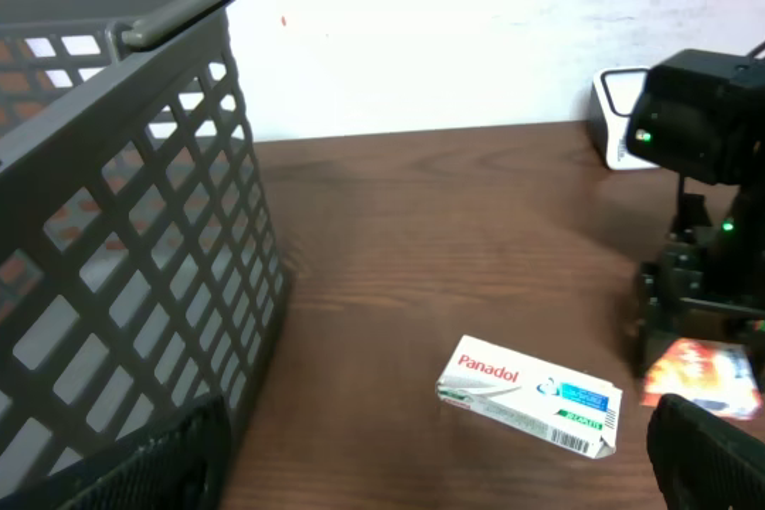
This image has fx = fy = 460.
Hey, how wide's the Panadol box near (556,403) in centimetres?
5.3
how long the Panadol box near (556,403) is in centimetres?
12.8
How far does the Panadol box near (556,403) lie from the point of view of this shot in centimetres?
32.8
